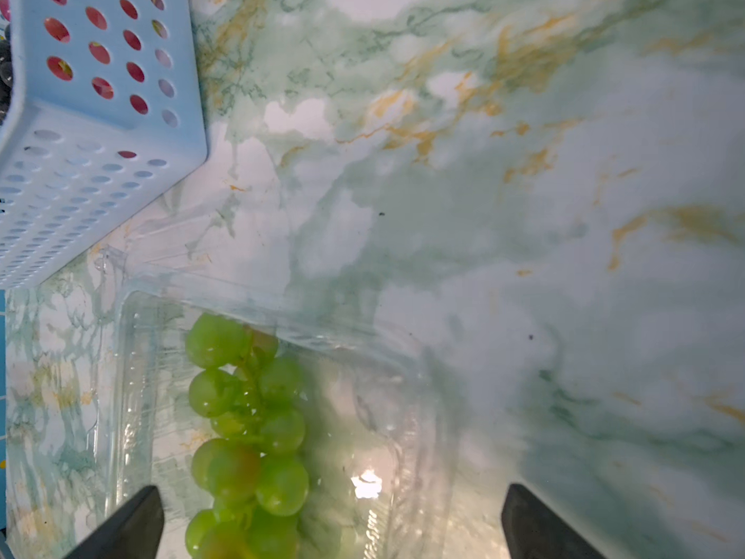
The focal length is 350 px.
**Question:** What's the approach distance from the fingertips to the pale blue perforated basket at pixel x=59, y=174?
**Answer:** 122 millimetres.

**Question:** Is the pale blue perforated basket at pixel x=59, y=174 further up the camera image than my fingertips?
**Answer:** Yes.

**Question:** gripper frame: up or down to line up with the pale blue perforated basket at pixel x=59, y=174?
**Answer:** Up.

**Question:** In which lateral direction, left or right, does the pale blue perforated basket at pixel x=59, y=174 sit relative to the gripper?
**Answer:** Left.

